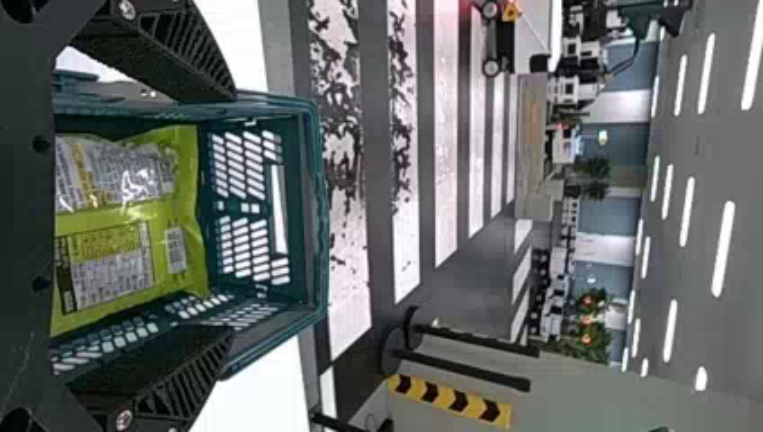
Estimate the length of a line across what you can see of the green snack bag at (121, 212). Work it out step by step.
Real size: about 13.2 cm
Endpoints: (117, 145), (129, 307)
Size in pixels = sqrt((129 - 117)^2 + (307 - 145)^2) = 162 px
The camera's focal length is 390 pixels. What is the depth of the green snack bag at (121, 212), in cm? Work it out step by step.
Depth = focal length * real size / size in pixels = 390 * 13.2 / 162 = 31.8 cm
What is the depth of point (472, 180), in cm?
401.6
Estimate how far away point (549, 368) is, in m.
2.64
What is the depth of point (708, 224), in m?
5.69
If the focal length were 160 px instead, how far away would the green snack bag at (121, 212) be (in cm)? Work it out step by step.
Depth = focal length * real size / size in pixels = 160 * 13.2 / 162 = 13.0 cm
